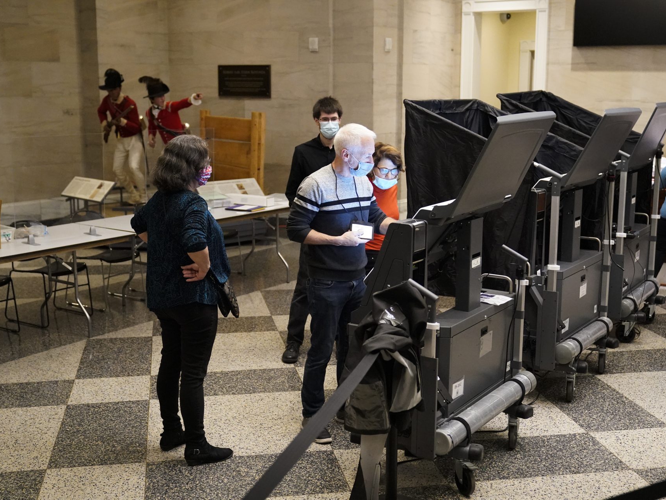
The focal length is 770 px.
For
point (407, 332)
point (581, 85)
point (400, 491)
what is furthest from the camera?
point (581, 85)

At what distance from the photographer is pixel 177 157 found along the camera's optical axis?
3.41 metres

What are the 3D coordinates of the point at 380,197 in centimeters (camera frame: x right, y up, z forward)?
(27, 30, 445)

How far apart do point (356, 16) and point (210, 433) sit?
6795 mm

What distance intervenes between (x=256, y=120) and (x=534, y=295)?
16.6ft

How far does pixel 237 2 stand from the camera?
411 inches

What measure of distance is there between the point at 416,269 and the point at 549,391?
1.78m

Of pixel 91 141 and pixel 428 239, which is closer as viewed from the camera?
pixel 428 239

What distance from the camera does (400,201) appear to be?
411 inches

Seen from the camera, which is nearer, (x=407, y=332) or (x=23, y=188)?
(x=407, y=332)

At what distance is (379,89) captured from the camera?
9663mm

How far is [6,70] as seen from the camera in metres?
10.1

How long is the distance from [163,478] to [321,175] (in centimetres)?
160

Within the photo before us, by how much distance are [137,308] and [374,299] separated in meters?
3.97

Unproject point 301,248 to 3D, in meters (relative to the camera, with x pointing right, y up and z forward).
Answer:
(-0.19, 0.01, 4.58)

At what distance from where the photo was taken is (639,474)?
360 centimetres

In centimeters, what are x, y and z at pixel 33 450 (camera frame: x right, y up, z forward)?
(-149, -100, 387)

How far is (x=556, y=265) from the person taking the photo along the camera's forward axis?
4326 millimetres

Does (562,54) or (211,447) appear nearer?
(211,447)

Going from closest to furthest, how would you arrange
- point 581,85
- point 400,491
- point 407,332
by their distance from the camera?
point 407,332 → point 400,491 → point 581,85

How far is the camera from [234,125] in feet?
28.7

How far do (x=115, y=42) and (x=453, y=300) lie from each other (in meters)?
6.57

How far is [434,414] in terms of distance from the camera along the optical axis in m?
3.17
